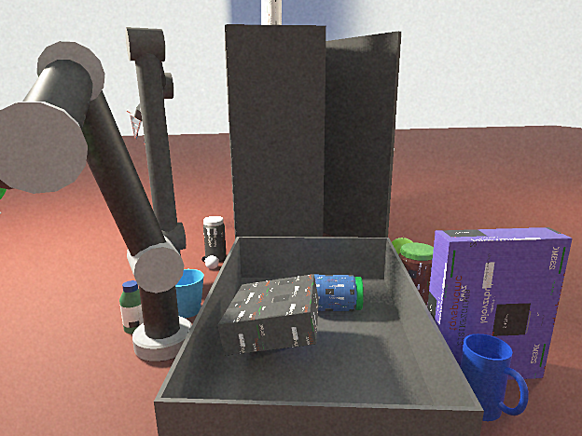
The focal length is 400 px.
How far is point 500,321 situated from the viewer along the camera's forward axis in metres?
0.67

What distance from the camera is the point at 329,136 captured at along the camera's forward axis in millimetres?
1326

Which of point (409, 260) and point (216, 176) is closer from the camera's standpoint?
point (409, 260)

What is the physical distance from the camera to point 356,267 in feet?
3.52

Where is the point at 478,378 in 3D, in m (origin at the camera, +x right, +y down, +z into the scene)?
(0.280, 0.241, 0.604)

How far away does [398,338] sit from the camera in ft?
2.69

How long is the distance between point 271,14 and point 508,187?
1.64 meters

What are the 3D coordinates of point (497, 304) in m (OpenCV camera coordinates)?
(0.337, 0.141, 0.658)

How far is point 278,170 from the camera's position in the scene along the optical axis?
105.5 centimetres

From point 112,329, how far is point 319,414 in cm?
56.2

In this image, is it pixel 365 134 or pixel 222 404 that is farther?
pixel 365 134

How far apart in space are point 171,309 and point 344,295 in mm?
365

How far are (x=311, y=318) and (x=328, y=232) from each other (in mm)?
788

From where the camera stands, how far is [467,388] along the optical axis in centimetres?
51.7

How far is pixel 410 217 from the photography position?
5.314 ft

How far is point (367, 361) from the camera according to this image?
2.471 ft

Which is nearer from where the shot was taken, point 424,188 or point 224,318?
point 224,318
